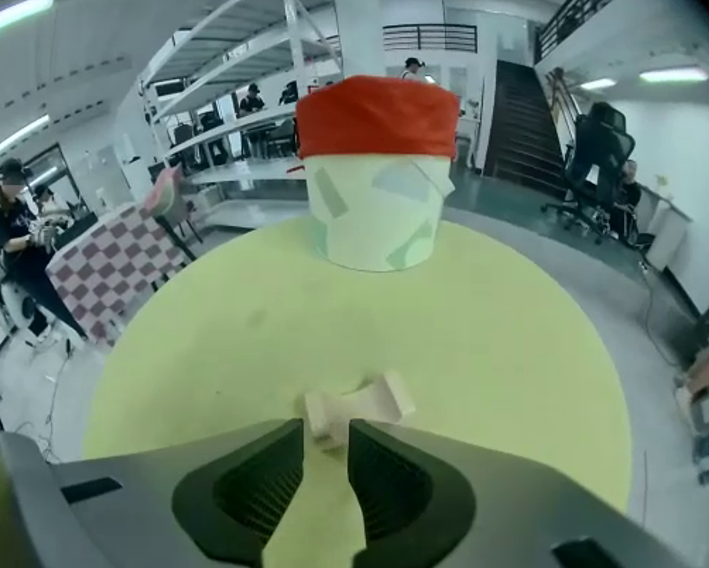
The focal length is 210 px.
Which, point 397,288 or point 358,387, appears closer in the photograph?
point 358,387

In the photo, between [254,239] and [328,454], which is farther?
[254,239]

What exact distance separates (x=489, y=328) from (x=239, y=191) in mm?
3153

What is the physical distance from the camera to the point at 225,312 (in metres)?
0.207

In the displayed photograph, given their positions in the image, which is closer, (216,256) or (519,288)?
(519,288)

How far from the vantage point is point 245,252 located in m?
0.306

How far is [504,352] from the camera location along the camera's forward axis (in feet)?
0.574

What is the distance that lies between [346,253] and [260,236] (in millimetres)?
178

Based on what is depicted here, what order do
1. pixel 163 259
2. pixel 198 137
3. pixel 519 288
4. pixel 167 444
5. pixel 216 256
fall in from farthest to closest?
pixel 198 137
pixel 163 259
pixel 216 256
pixel 519 288
pixel 167 444

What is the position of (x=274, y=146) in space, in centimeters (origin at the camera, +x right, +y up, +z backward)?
(-146.0, 272.6, -367.2)

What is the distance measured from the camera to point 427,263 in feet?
0.907

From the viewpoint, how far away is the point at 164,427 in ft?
0.351

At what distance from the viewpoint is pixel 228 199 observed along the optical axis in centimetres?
251.3

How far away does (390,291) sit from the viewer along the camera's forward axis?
0.770ft

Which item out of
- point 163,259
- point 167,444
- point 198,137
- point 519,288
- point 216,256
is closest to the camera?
point 167,444

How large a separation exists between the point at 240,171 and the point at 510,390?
218.1cm

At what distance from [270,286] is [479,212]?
174.9 centimetres

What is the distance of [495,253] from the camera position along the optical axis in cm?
30.4

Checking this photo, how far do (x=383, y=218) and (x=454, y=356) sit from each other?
5.88 inches

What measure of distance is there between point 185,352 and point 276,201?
2378 mm

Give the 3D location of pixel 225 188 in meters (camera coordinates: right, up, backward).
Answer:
(-1.719, 1.365, -2.528)

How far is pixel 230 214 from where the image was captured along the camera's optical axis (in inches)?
80.41

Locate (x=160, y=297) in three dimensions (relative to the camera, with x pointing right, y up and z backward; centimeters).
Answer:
(-27.0, -1.0, -22.7)
